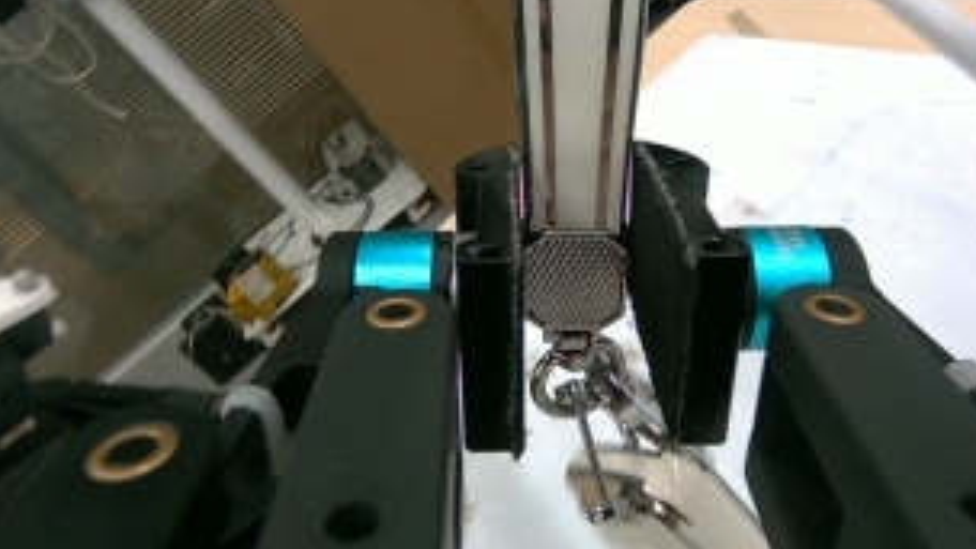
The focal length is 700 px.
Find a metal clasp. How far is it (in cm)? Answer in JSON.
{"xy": [576, 284], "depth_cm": 9.8}
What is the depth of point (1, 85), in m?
0.986
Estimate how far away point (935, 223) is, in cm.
28.9
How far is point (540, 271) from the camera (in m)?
0.098
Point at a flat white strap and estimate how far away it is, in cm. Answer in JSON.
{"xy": [576, 52], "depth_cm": 9.5}
